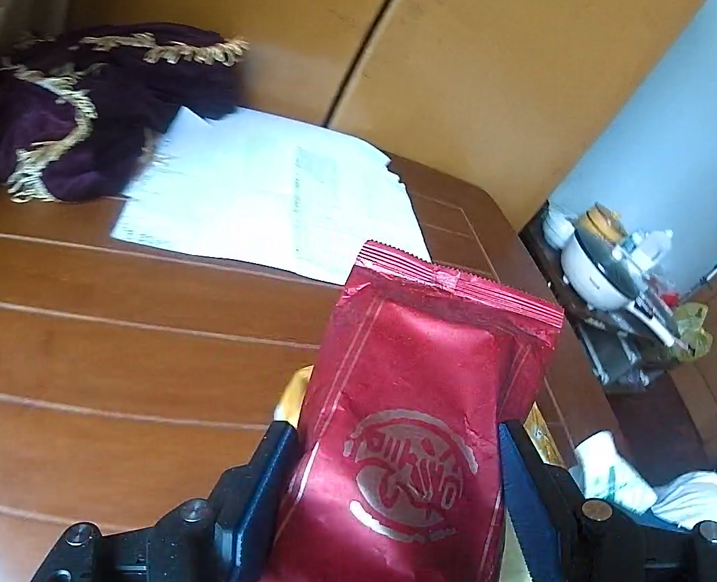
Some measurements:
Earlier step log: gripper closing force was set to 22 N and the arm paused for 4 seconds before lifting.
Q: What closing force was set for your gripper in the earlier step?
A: 22 N
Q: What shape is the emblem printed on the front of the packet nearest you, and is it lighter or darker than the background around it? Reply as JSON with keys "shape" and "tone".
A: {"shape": "round", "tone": "lighter"}
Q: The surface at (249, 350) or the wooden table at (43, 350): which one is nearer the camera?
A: wooden table at (43, 350)
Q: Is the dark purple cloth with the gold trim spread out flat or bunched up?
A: The dark purple cloth is bunched up.
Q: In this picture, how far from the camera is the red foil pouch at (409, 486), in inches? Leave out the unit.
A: 3.6
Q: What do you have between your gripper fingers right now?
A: I have a shiny red foil packet between my gripper fingers.
